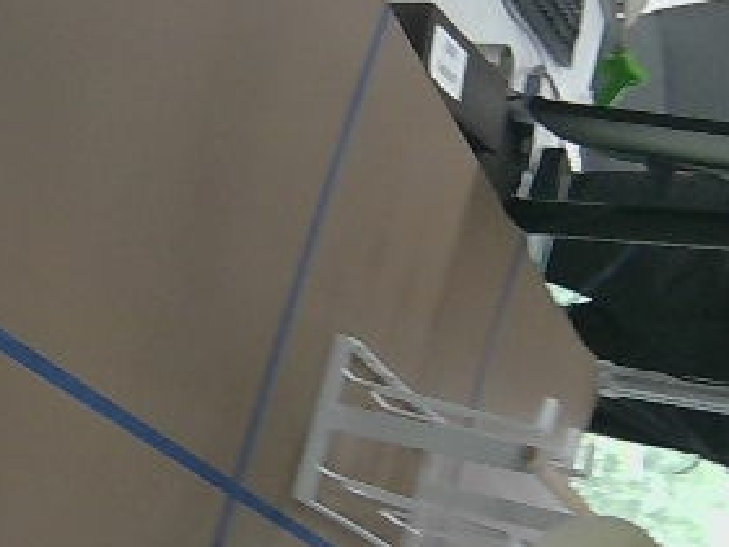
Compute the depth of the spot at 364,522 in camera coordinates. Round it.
103 centimeters.
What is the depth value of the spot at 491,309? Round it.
126 centimeters.
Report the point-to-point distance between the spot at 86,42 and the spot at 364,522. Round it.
54 centimeters.
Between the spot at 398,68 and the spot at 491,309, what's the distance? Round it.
35 centimeters.
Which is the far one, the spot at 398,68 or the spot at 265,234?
The spot at 398,68.
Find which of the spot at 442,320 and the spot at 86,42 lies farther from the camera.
The spot at 442,320.
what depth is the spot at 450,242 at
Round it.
114 centimeters.
